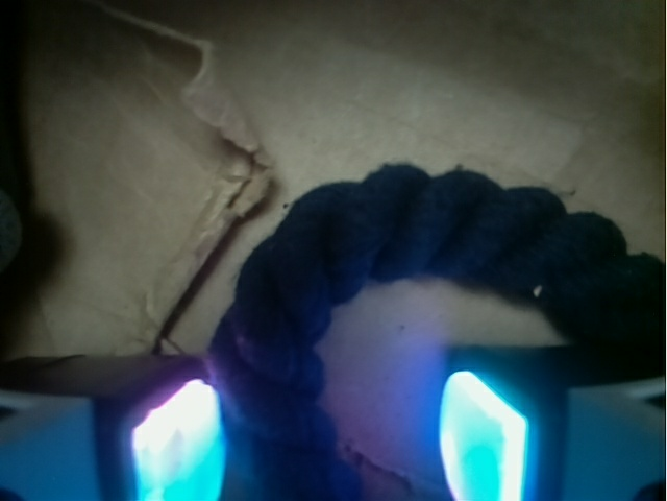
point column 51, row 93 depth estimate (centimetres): 6.1
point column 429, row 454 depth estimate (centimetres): 5.5
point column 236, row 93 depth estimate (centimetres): 5.7
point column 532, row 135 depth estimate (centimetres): 5.5
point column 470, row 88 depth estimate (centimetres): 5.5
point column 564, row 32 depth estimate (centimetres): 4.9
